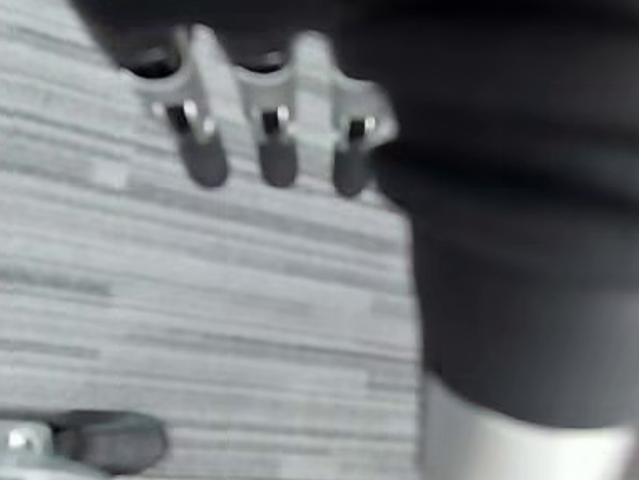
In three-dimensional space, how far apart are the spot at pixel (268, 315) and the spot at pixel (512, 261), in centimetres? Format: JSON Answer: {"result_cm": 59.4}
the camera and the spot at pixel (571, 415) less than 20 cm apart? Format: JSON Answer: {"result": true}
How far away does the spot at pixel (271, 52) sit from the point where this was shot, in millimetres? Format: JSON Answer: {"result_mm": 110}
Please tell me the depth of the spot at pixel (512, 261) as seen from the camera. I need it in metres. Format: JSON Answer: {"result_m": 0.052}
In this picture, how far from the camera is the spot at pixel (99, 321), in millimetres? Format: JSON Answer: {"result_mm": 571}
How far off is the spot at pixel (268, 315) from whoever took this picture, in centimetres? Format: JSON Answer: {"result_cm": 63.2}
